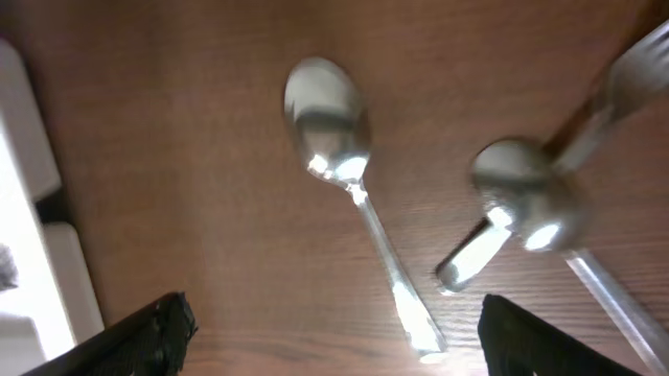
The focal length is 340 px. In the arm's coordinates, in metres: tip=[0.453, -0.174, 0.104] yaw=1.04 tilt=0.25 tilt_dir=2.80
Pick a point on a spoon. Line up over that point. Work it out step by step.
Spoon: at (324, 108)
Going straight down, the gripper lands at: (341, 215)
Gap right in the image ≈ -0.009 m
Gap up in the image ≈ 0.060 m
Image right, in the arm's axes = (cos(yaw), sin(yaw)) = (cos(1.04), sin(1.04)) = (0.506, 0.862)
Image up, in the arm's axes = (-sin(yaw), cos(yaw)) = (-0.862, 0.506)
Move = gap right · image right + gap up · image up = -0.009 · (0.506, 0.862) + 0.060 · (-0.862, 0.506) = (-0.056, 0.023) m
Goal = tip + move = (0.453, -0.174) + (-0.056, 0.023) = (0.397, -0.151) m
Distance to move = √((-0.056)² + 0.023²) = 0.061 m
Lined up to begin with (within 0.02 m)? 0.061 ≥ 0.02, so no
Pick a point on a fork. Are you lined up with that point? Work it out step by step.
Fork: at (635, 84)
Going straight down, the gripper lands at: (341, 215)
Gap right in the image ≈ 0.147 m
Gap up in the image ≈ 0.072 m
Image right, in the arm's axes = (cos(yaw), sin(yaw)) = (cos(1.04), sin(1.04)) = (0.506, 0.862)
Image up, in the arm's axes = (-sin(yaw), cos(yaw)) = (-0.862, 0.506)
Move = gap right · image right + gap up · image up = 0.147 · (0.506, 0.862) + 0.072 · (-0.862, 0.506) = (0.012, 0.163) m
Goal = tip + move = (0.453, -0.174) + (0.012, 0.163) = (0.465, -0.011) m
Distance to move = √(0.012² + 0.163²) = 0.163 m
Lined up (within 0.02 m)? 0.163 ≥ 0.02, so no
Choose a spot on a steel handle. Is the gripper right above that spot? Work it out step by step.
Steel handle: at (642, 329)
Going straight down, the gripper lands at: (341, 215)
Gap right in the image ≈ 0.177 m
Gap up in the image ≈ -0.066 m
Image right, in the arm's axes = (cos(yaw), sin(yaw)) = (cos(1.04), sin(1.04)) = (0.506, 0.862)
Image up, in the arm's axes = (-sin(yaw), cos(yaw)) = (-0.862, 0.506)
Move = gap right · image right + gap up · image up = 0.177 · (0.506, 0.862) + (-0.066) · (-0.862, 0.506) = (0.146, 0.119) m
Goal = tip + move = (0.453, -0.174) + (0.146, 0.119) = (0.599, -0.055) m
Distance to move = √(0.146² + 0.119²) = 0.188 m
Lined up (within 0.02 m)? 0.188 ≥ 0.02, so no
